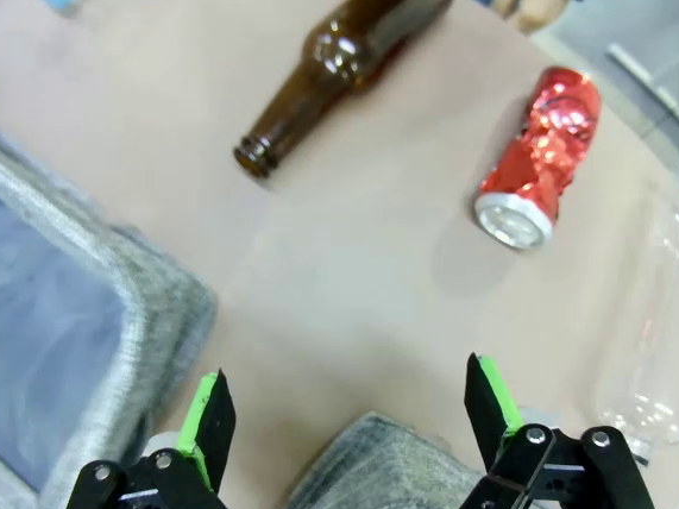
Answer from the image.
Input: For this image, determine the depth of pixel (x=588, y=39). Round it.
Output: 131 cm
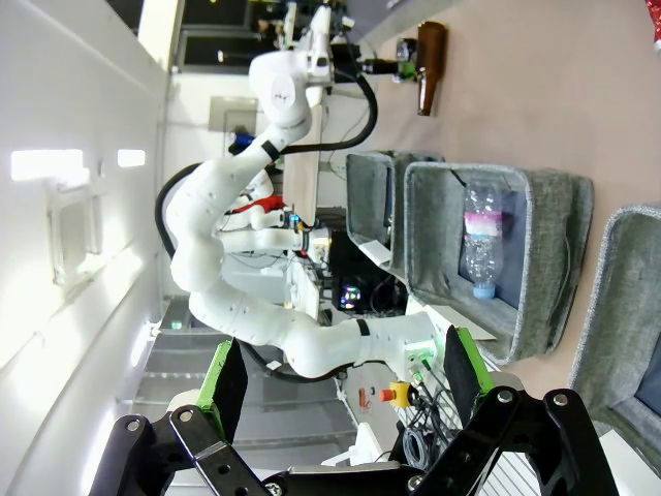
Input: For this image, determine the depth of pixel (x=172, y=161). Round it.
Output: 514 cm
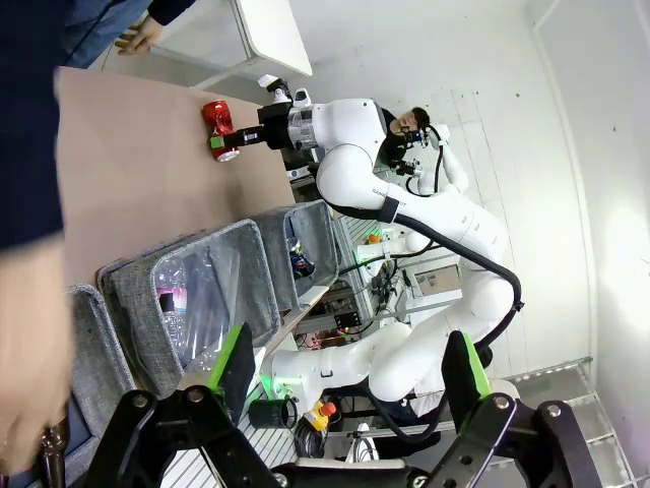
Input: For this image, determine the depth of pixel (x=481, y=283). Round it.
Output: 60 cm
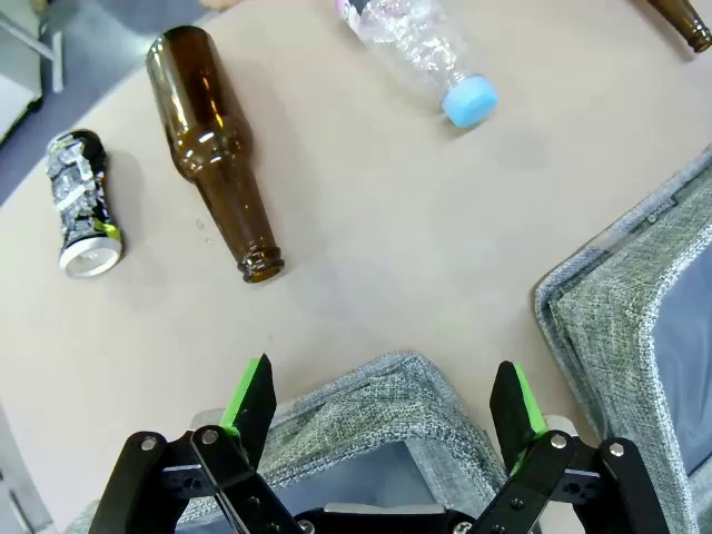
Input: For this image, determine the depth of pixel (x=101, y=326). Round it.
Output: 27 cm
